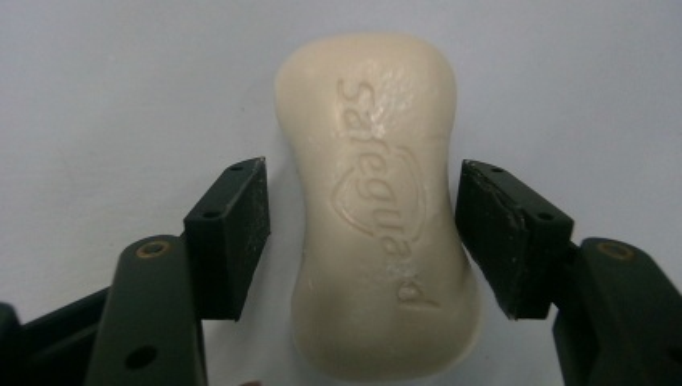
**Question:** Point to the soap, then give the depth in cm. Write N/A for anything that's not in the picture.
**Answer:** (378, 211), 7.8 cm

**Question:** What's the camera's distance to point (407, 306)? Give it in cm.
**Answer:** 7.7 cm.

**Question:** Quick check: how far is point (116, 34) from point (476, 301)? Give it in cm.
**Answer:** 13.6 cm.

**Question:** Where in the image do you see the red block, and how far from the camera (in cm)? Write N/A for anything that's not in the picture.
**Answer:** N/A

